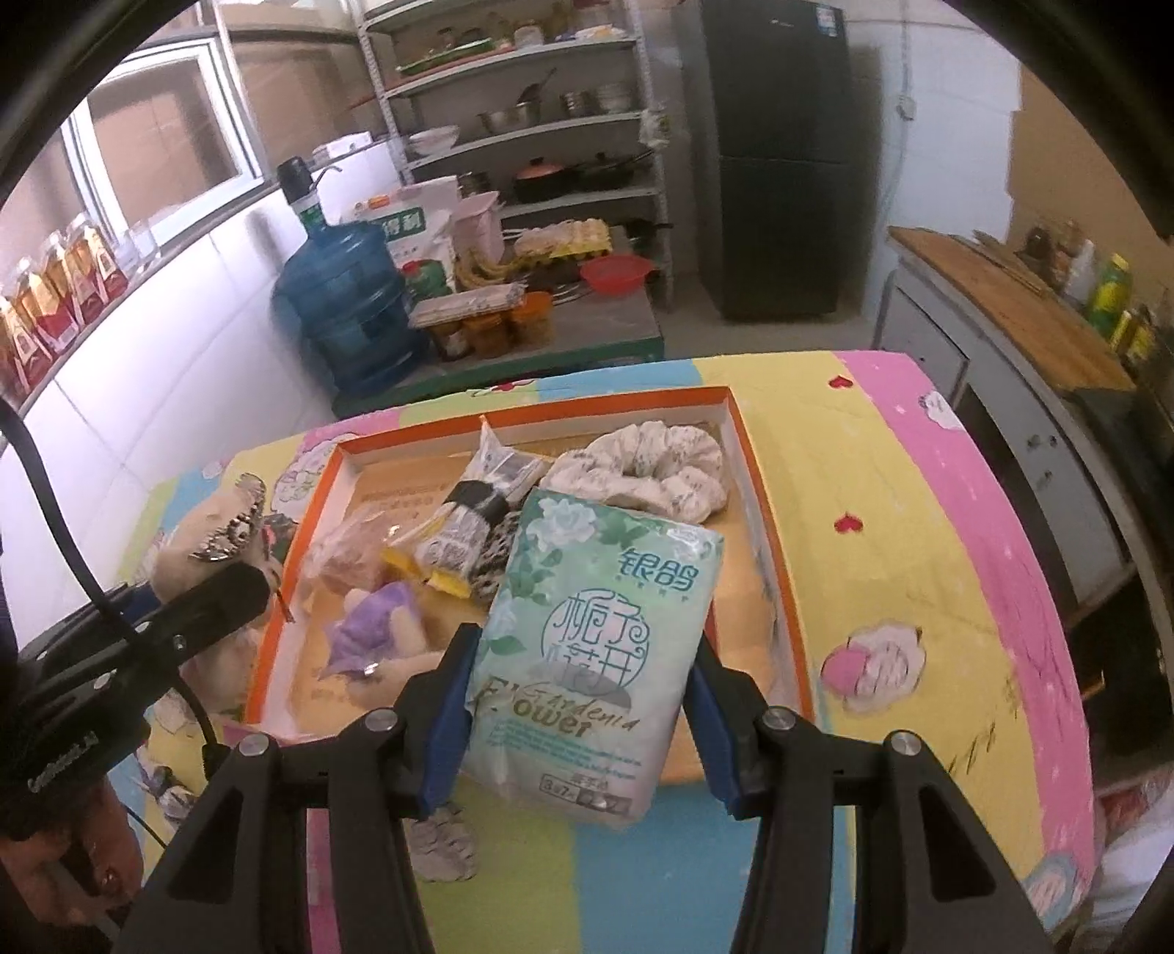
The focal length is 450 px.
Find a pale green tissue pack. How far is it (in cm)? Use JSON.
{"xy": [594, 646], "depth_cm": 9.7}
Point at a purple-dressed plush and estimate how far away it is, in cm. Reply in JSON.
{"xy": [382, 624], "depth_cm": 20.9}
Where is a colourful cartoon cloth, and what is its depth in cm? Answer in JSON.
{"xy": [916, 514], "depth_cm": 23.1}
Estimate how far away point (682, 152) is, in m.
1.479
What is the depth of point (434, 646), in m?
0.233
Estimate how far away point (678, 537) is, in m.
0.107
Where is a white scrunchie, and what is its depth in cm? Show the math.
Position in the image: (646, 461)
Opposite edges: (581, 448), (728, 483)
Size in pixels = sqrt((728 - 581)^2 + (483 - 448)^2) = 151 px
Actual size: about 9.2 cm
Depth = focal length * actual size / size in pixels = 450 * 9.2 / 151 = 27.4 cm
